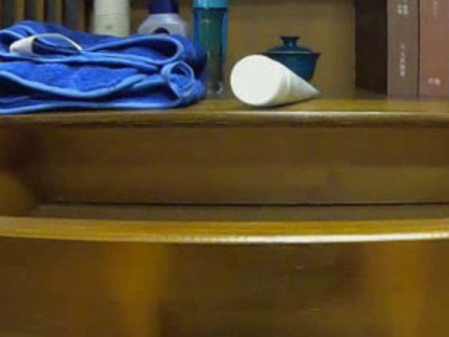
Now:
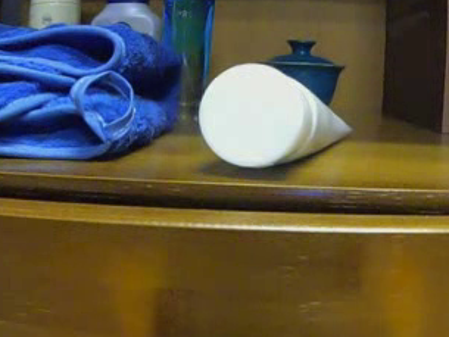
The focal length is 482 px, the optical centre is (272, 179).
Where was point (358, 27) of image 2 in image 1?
[334, 20]
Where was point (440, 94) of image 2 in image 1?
[386, 70]
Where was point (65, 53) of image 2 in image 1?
[146, 51]
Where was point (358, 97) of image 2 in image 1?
[337, 73]
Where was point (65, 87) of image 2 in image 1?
[154, 70]
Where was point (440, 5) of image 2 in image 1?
[383, 7]
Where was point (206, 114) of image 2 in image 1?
[232, 86]
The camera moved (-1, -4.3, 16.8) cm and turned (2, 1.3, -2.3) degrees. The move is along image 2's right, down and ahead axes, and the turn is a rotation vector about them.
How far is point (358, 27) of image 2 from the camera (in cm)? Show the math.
In image 1: (334, 20)
Lens distortion: too large to triangulate
Estimated depth: about 47.4 cm
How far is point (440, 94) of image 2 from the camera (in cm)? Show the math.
In image 1: (386, 70)
Lens distortion: too large to triangulate
Estimated depth: about 34.2 cm
